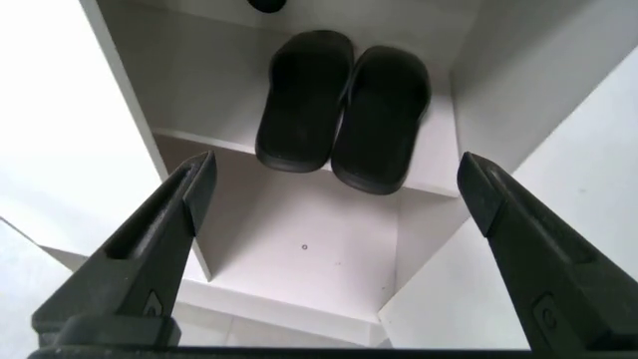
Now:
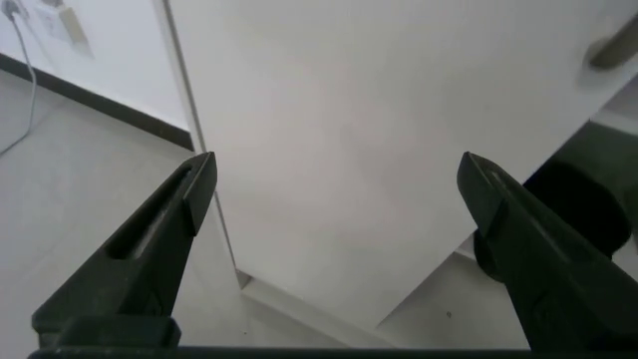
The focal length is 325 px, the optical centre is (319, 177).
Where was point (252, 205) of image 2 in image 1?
out of view
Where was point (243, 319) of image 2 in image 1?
hidden
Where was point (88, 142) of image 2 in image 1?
out of view
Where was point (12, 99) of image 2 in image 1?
out of view
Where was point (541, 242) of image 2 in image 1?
on the gripper
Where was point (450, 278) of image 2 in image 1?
[308, 217]
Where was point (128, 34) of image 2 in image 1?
out of view
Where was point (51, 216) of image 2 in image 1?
out of view
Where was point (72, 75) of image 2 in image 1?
out of view
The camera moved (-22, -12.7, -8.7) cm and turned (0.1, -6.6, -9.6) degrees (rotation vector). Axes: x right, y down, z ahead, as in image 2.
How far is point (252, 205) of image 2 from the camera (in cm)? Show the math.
Same point in image 1: out of view, so can't triangulate
Depth ≈ 40.6 cm
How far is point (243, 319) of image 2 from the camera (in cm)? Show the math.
Same point in image 1: hidden, so can't triangulate
Depth ≈ 69.1 cm
